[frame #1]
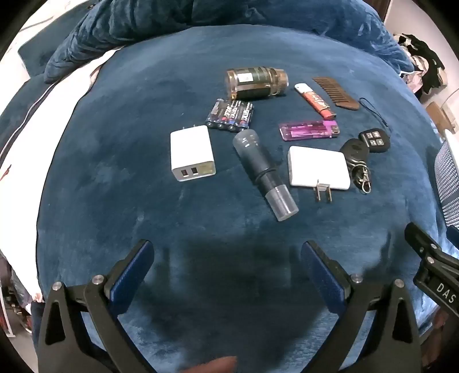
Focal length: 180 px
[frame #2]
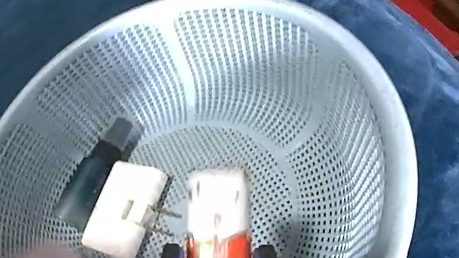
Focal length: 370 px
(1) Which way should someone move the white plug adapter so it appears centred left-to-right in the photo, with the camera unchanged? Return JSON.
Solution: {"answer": "right"}
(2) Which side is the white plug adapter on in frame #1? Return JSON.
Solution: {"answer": "right"}
